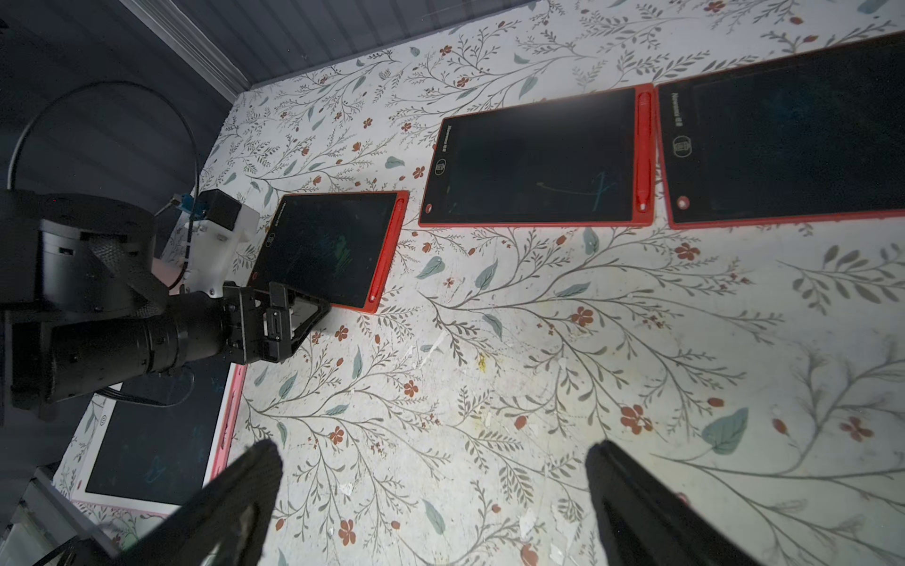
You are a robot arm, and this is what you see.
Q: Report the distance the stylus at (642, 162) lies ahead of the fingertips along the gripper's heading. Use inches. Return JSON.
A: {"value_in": 9.0}
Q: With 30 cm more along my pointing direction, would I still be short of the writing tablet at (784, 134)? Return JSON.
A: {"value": false}
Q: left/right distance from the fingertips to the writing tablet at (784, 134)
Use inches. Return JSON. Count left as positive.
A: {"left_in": -10.3}
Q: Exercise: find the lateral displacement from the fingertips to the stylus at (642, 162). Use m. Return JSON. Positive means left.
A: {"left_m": -0.176}
